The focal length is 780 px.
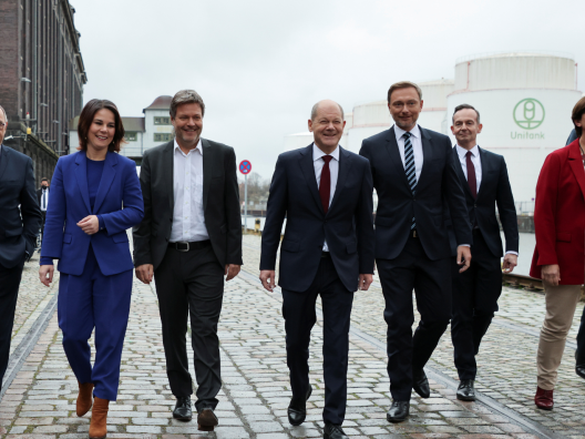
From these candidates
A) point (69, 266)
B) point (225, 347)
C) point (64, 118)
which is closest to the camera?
point (69, 266)

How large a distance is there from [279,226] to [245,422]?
1250 mm

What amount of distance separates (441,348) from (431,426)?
2.90m

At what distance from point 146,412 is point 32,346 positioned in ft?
9.21

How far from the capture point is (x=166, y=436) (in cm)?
454

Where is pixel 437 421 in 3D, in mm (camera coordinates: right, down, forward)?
(915, 1280, 4953)

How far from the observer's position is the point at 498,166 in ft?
19.4

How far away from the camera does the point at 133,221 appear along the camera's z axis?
4628 millimetres

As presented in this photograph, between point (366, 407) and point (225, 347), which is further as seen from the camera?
point (225, 347)

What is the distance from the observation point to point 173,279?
190 inches

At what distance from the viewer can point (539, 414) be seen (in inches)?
203

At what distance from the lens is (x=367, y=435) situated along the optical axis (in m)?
4.67

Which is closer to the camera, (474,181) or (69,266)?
(69,266)

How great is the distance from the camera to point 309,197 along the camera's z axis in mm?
4713

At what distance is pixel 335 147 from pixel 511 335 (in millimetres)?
4851

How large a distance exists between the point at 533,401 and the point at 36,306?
7.30 m

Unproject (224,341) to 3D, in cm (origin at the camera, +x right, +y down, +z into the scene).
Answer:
(-70, 126, 803)

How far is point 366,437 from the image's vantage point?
462 centimetres

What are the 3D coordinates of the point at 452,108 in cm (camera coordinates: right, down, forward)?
(1565, -1089, 7629)

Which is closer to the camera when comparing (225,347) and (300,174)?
(300,174)

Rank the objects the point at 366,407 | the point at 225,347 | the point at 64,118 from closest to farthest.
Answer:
the point at 366,407
the point at 225,347
the point at 64,118

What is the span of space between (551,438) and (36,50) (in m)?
46.9

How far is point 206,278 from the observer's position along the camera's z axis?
481cm
